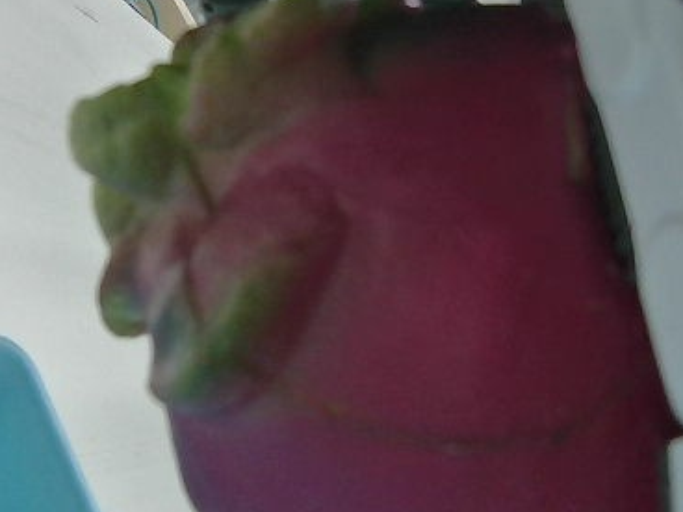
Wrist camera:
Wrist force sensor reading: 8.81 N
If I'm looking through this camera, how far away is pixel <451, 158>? 0.099 meters
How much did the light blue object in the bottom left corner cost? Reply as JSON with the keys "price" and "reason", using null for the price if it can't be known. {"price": null, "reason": "The photo doesn't show what it cost."}
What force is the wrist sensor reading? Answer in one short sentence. The wrist force sensor reads 8.81 N.
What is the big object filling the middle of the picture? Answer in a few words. A pink fruit, likely a dragon fruit
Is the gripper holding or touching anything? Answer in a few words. Can't tell for sure from this view
